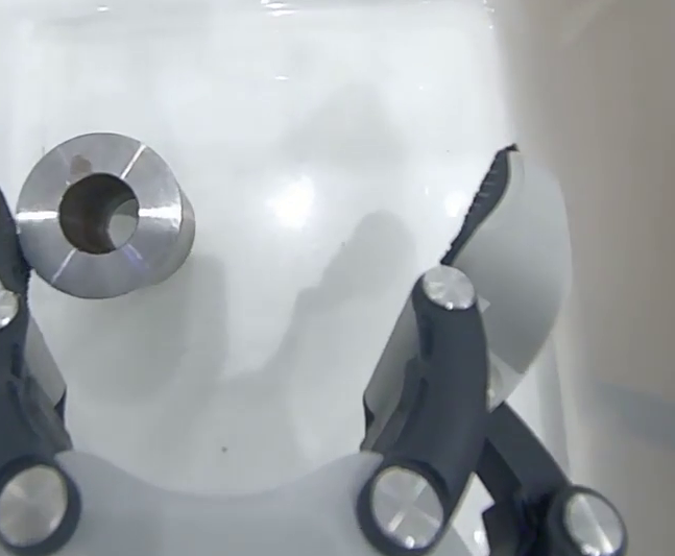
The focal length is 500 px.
Q1. How far into the scene is the point at column 128, row 553, counting from the camera?
A. 29 millimeters
B. 58 millimeters
C. 14 millimeters
A1. B. 58 millimeters

Q2. Estimate how far the point at column 128, row 553 lies from the point at column 250, row 150 in the physical scene.
A. 79 millimeters
B. 125 millimeters
A2. B. 125 millimeters

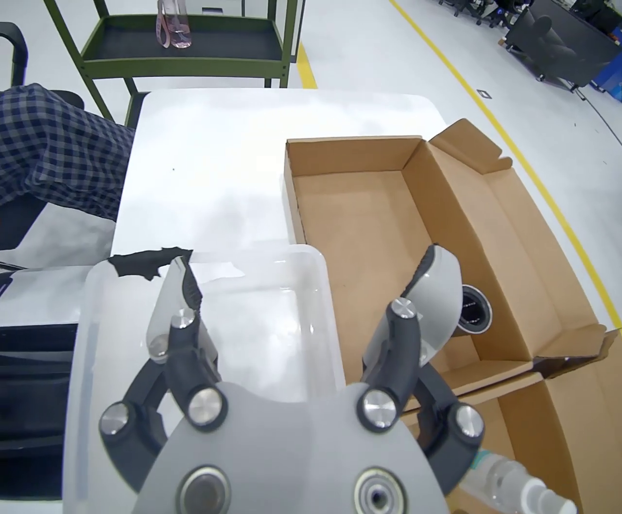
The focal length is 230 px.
Q3. How far into the scene is the point at column 339, row 385, counting from the camera?
A. 314 millimeters
B. 170 millimeters
C. 577 millimeters
D. 1061 millimeters
A3. B. 170 millimeters

Q4. Estimate how far the point at column 110, row 364 lies from the point at column 257, row 287 in the physical scene.
A. 86 millimeters
B. 174 millimeters
A4. B. 174 millimeters

